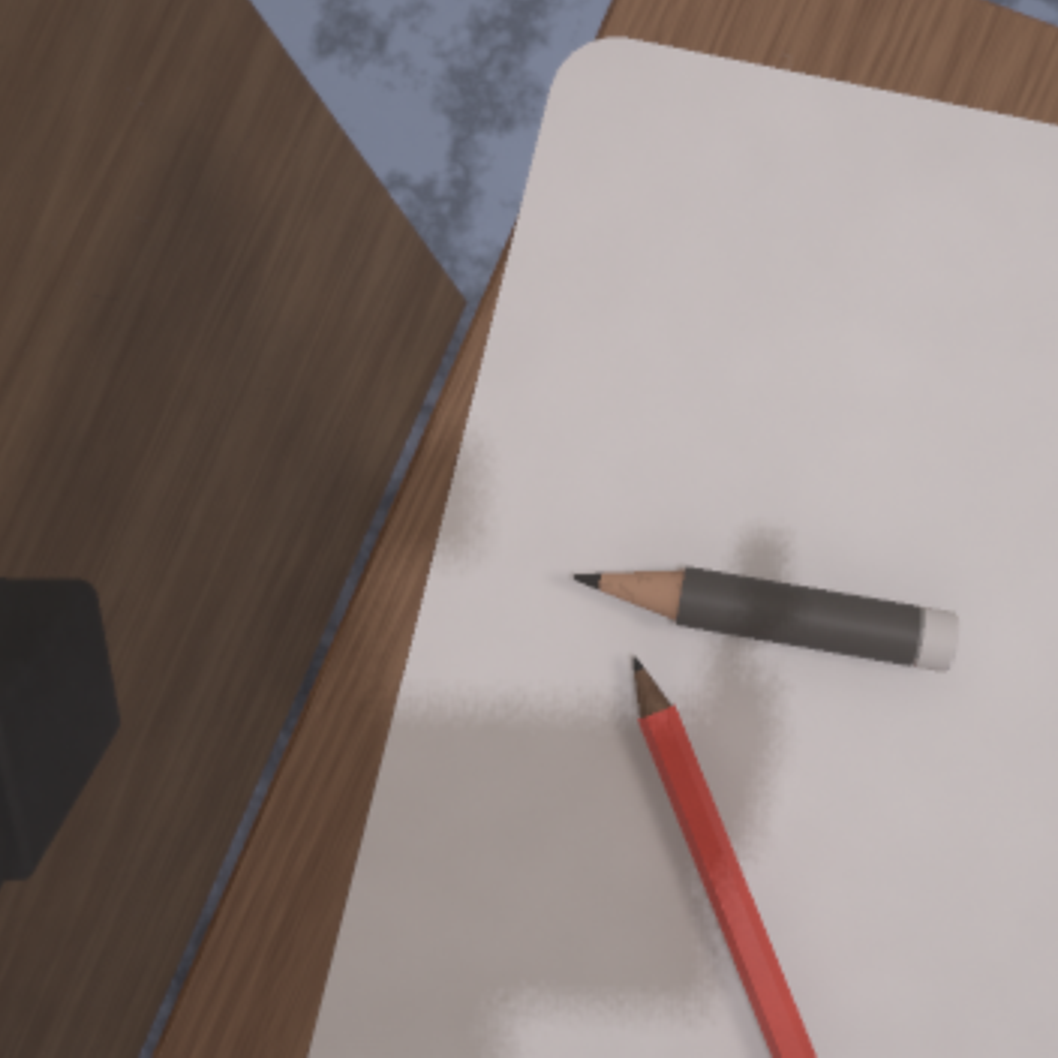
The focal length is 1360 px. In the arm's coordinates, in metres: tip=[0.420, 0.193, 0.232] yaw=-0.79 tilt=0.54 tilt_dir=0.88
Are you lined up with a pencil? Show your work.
Pencil: pixel (719, 870)
Where the gripper would land: (720, 643)
Gap right in the image ≈ 0.000 m
Gap up in the image ≈ -0.054 m
Image right, in the arm's axes = (cos(yaw), sin(yaw)) = (cos(-0.79), sin(-0.79)) = (0.704, -0.710)
Image up, in the arm's axes = (-sin(yaw), cos(yaw)) = (0.710, 0.704)
Move = gap right * image right + gap up * image up = 0.000 * (0.704, -0.710) + (-0.054) * (0.710, 0.704) = (-0.038, -0.038) m
New position = tip + move = (0.420, 0.193) + (-0.038, -0.038) = (0.382, 0.155) m
Length of the move = sqrt((-0.038)^2 + (-0.038)^2) = 0.054 m
Lined up (within 0.02 m)? 0.054 >= 0.02, so no
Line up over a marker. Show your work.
Marker: pixel (791, 614)
Where the gripper would land: (720, 643)
Gap right in the image ≈ 0.016 m
Gap up in the image ≈ 0.008 m
Image right, in the arm's axes = (cos(yaw), sin(yaw)) = (cos(-0.79), sin(-0.79)) = (0.704, -0.710)
Image up, in the arm's axes = (-sin(yaw), cos(yaw)) = (0.710, 0.704)
Move = gap right * image right + gap up * image up = 0.016 * (0.704, -0.710) + 0.008 * (0.710, 0.704) = (0.017, -0.006) m
New position = tip + move = (0.420, 0.193) + (0.017, -0.006) = (0.437, 0.187) m
Length of the move = sqrt(0.017^2 + (-0.006)^2) = 0.018 m
Lined up before the move (within 0.02 m)? 0.018 < 0.02, so yes
